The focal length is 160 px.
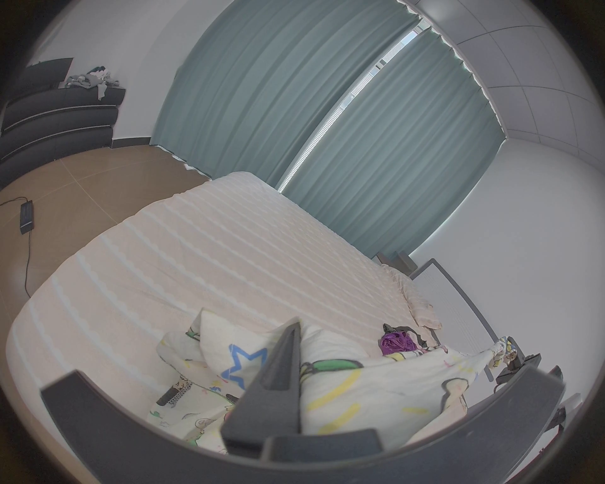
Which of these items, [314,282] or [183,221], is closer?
[183,221]

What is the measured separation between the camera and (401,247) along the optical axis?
1.859 m

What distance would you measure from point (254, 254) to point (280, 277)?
0.116m

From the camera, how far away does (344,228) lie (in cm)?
173.4

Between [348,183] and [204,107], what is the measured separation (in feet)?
5.318

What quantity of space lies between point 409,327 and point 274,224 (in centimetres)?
91.1

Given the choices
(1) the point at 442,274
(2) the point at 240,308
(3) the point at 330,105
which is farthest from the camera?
(1) the point at 442,274

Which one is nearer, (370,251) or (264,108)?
(264,108)

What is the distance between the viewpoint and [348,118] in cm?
118.1

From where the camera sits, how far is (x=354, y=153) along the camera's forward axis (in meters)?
1.340

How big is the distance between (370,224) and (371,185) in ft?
1.389

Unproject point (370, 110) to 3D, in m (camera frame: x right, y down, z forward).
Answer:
(0.607, -1.152, 1.124)

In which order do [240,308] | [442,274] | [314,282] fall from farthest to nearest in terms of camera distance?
1. [442,274]
2. [314,282]
3. [240,308]

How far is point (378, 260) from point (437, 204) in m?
0.982

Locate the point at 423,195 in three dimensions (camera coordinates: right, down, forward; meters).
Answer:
(1.336, -0.505, 1.488)

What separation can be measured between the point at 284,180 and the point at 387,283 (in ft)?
4.213

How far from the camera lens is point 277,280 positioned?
50.4 centimetres

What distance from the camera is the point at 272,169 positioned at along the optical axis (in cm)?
144.9

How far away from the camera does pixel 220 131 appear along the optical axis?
1292mm

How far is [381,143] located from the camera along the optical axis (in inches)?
50.12

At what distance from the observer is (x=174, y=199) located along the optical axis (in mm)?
460

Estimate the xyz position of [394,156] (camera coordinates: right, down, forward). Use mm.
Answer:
(888, -810, 1319)

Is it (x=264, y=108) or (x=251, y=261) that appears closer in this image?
(x=251, y=261)
